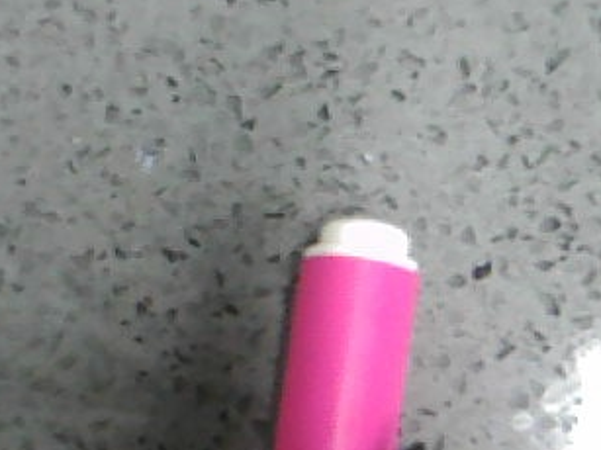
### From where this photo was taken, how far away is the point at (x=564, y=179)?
13.3 cm

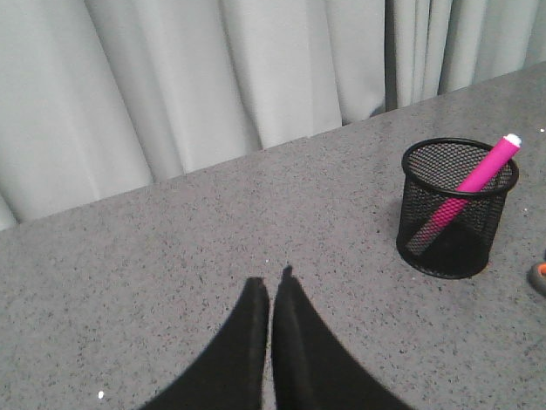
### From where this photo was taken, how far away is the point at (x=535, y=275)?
36.9 cm

